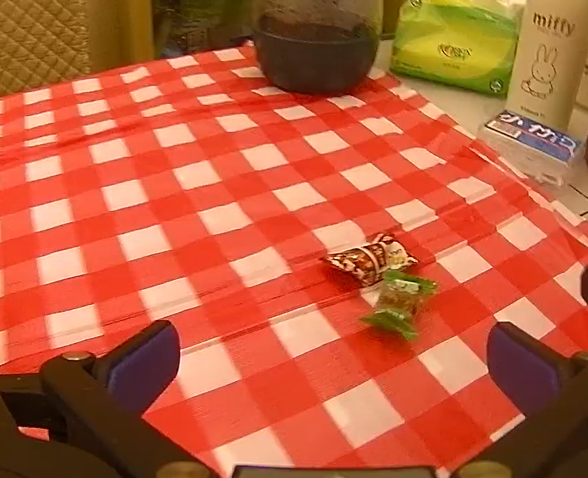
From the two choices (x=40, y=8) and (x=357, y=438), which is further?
(x=40, y=8)

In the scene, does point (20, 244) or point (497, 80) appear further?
point (497, 80)

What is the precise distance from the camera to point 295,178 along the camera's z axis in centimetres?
37.0

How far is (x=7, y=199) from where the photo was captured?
0.337 meters

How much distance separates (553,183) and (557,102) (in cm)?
9.7

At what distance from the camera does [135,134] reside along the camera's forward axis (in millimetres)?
407

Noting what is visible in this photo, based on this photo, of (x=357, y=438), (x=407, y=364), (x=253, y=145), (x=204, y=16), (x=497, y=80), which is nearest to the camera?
(x=357, y=438)

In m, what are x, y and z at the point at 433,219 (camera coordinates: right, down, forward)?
(0.092, -0.012, 0.331)

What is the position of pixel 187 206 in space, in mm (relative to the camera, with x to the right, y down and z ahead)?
(-72, -21, 341)

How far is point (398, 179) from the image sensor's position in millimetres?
370

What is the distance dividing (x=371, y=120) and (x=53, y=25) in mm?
823

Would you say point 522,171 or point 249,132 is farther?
point 249,132

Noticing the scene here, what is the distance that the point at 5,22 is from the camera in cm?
87.0

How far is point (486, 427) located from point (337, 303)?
0.341 ft

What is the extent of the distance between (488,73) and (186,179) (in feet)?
1.091

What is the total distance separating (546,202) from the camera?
1.107ft

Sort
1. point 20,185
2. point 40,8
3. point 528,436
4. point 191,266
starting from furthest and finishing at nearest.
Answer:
point 40,8 → point 20,185 → point 191,266 → point 528,436

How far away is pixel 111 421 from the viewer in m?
0.076

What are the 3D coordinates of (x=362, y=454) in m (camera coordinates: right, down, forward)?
(0.028, 0.094, 0.209)

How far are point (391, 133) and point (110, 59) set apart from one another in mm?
1046

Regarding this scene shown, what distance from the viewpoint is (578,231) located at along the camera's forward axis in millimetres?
322

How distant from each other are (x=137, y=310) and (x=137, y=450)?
20.9 centimetres

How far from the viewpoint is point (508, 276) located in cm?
29.3
